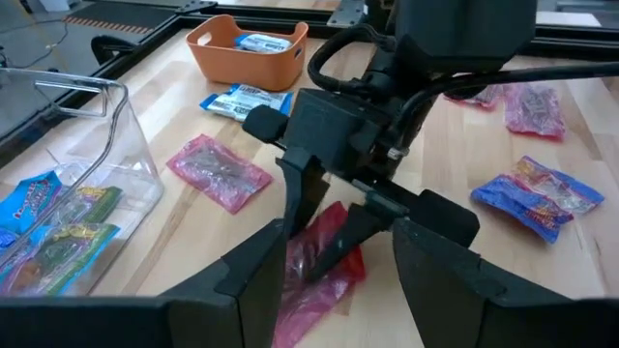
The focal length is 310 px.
the pink packet at pixel (207, 164) along-axis offset from the jaw tips	21.9 centimetres
hand lateral shift for the pink packet at pixel (207, 164)	left: 12.2 centimetres
